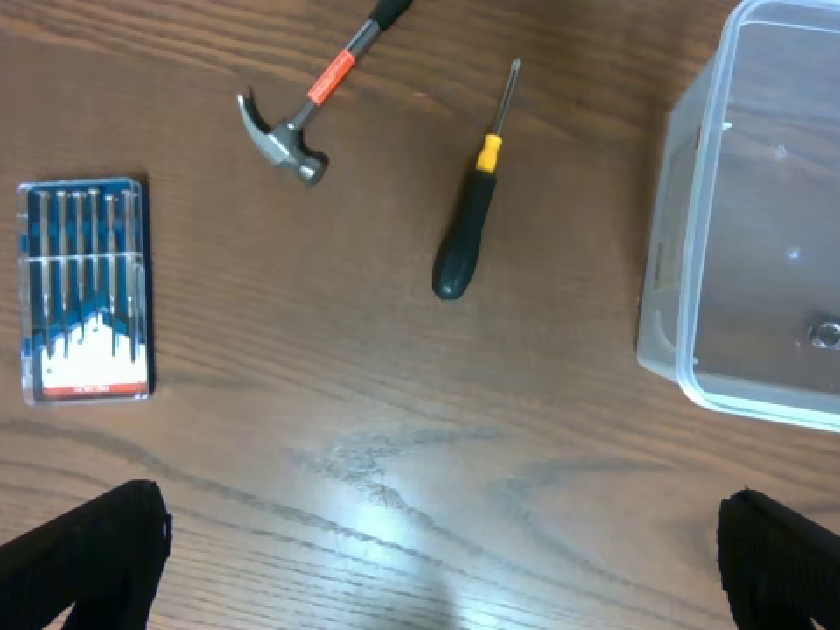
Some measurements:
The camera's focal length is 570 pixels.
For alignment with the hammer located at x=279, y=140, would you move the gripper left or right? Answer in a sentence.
With respect to the fingers, the hammer located at x=279, y=140 is located on the left.

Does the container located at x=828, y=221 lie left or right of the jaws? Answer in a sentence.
The container located at x=828, y=221 is positioned to the gripper's right.

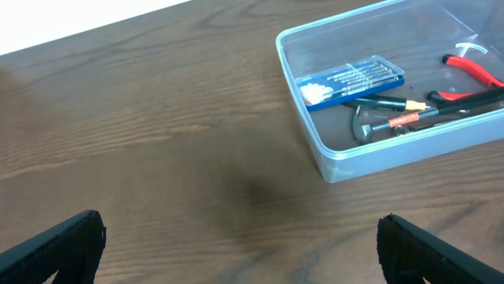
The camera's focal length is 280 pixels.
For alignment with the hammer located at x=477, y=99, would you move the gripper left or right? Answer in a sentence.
With respect to the fingers, the hammer located at x=477, y=99 is located on the right.

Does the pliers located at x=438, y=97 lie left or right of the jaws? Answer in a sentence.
The pliers located at x=438, y=97 is positioned to the gripper's right.

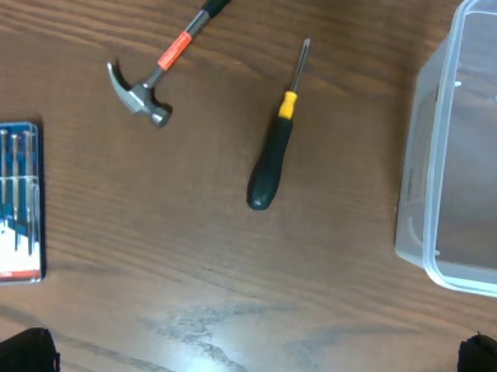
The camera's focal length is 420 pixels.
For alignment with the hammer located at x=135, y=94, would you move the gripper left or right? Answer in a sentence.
With respect to the fingers, the hammer located at x=135, y=94 is located on the left.

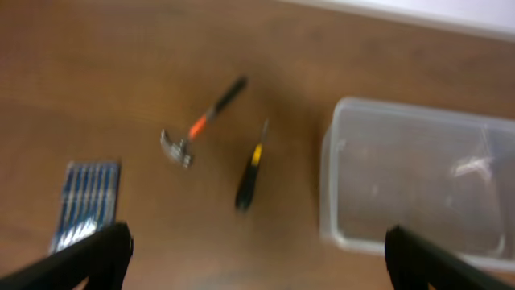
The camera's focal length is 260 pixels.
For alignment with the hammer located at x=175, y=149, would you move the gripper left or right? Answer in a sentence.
With respect to the fingers, the hammer located at x=175, y=149 is located on the left.

